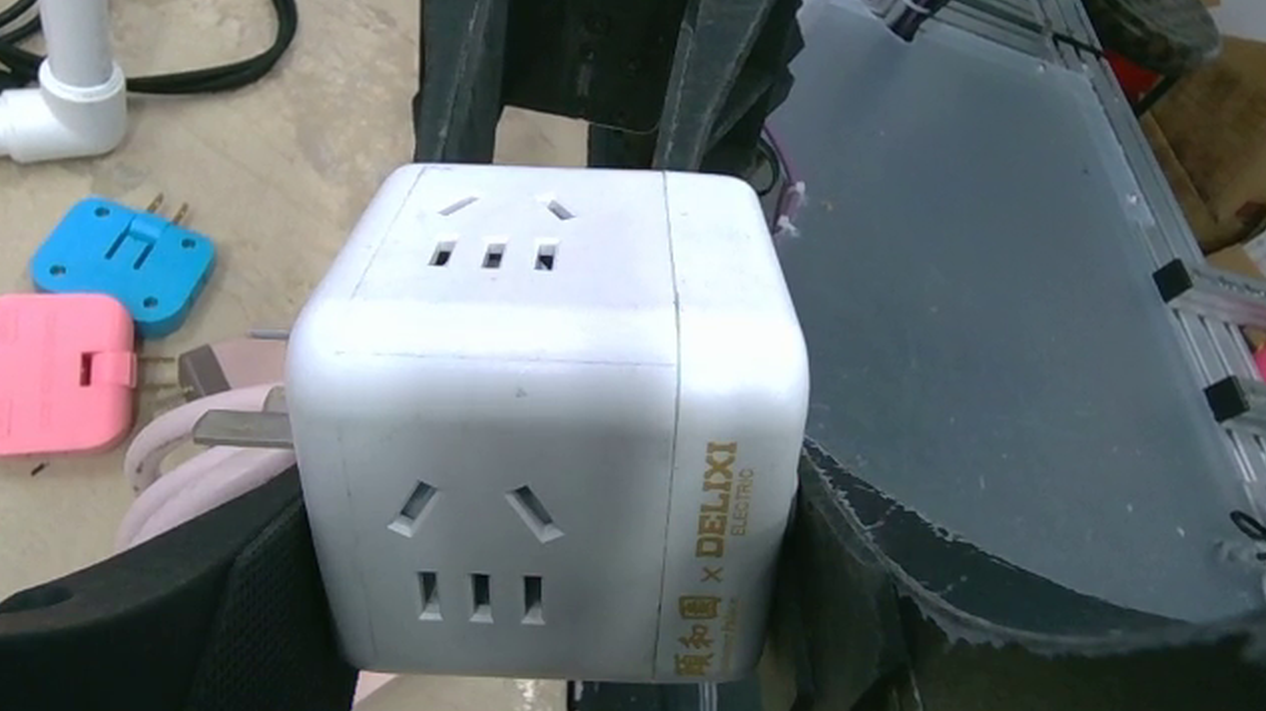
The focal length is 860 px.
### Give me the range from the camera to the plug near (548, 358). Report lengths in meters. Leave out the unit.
0.090

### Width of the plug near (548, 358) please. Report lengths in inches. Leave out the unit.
2.2

